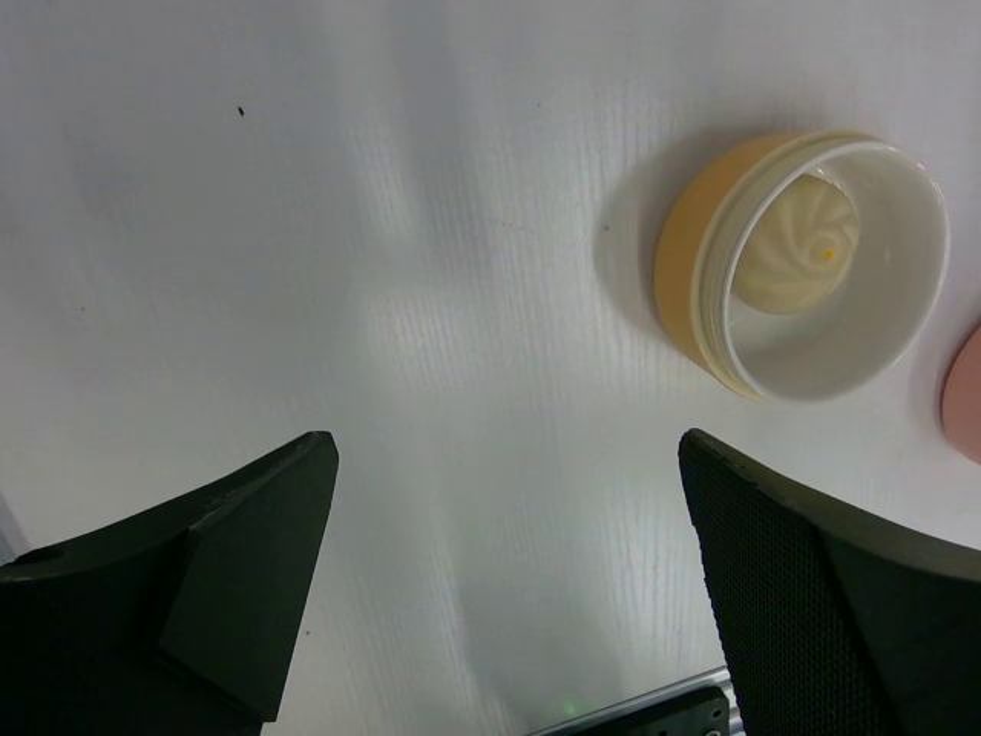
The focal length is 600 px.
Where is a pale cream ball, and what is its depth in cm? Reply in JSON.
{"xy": [790, 250], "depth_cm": 23.6}
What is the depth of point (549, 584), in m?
0.329
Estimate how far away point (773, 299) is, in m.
0.250
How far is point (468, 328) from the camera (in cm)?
26.3
